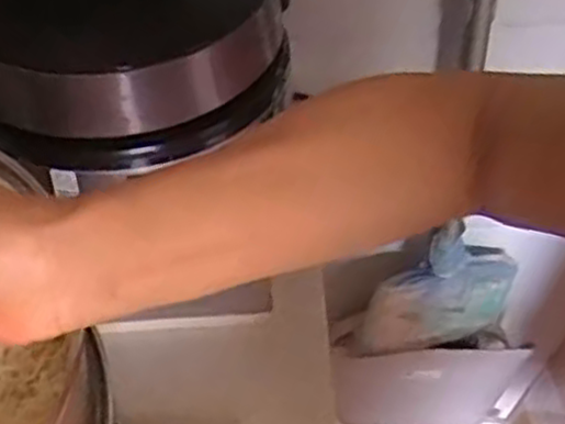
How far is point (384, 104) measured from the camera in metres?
0.373

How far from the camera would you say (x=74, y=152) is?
60.1cm

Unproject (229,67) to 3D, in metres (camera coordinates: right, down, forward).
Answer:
(-0.041, -0.106, 0.618)

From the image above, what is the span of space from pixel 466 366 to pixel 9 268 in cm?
97.8

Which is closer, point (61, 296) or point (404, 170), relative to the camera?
point (61, 296)

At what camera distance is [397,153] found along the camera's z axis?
1.228 feet

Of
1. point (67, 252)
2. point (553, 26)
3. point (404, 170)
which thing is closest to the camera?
point (67, 252)

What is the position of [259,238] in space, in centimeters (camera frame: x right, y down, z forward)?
(-1.0, 1.2, 35.0)

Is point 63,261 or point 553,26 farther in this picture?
point 553,26

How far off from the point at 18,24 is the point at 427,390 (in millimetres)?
825

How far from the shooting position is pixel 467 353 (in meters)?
1.154

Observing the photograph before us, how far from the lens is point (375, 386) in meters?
1.187

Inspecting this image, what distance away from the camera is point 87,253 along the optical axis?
0.291m

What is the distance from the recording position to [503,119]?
0.384 m

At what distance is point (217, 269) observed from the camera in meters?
0.340

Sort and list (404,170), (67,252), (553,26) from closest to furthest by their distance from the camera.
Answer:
(67,252) → (404,170) → (553,26)

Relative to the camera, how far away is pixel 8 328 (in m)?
0.302

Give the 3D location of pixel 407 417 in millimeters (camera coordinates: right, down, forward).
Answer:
(189, 318, 1269)

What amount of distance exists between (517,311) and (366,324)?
0.860 feet

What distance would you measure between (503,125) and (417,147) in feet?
0.128

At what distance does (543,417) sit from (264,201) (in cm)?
122.1

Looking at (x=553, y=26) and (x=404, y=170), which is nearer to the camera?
(x=404, y=170)

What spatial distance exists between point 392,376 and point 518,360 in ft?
0.560
